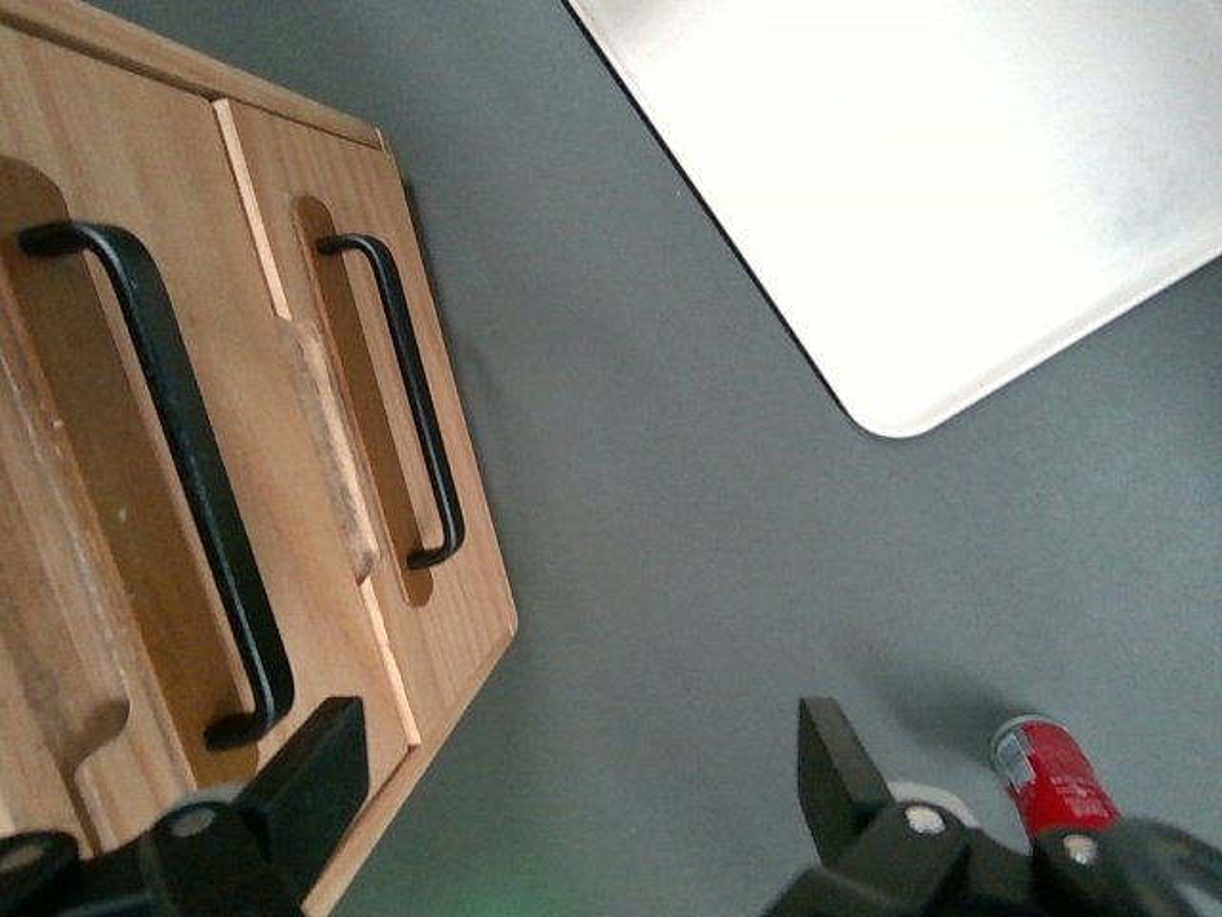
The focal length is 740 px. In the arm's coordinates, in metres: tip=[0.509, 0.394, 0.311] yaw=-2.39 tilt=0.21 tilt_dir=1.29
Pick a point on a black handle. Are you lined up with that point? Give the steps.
Black handle: pixel (128, 266)
Spot straight below the gripper: (697, 422)
Offset right in the image ≈ -0.138 m
Offset up in the image ≈ 0.096 m
Image right, in the arm's axes = (cos(yaw), sin(yaw)) = (cos(-2.39), sin(-2.39)) = (-0.731, -0.683)
Image up, in the arm's axes = (-sin(yaw), cos(yaw)) = (0.683, -0.731)
Move = offset right · image right + offset up · image up = -0.138 · (-0.731, -0.683) + 0.096 · (0.683, -0.731) = (0.166, 0.024) m
Goal = tip + move = (0.509, 0.394) + (0.166, 0.024) = (0.675, 0.418) m
Distance to move = √(0.166² + 0.024²) = 0.168 m
Lined up (within 0.02 m)? 0.168 ≥ 0.02, so no
